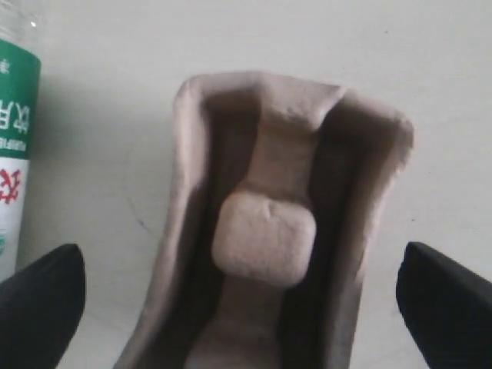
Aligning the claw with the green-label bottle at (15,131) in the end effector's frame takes 0.08m to the left and 0.04m up.
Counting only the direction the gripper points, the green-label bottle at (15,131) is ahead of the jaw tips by 0.02m.
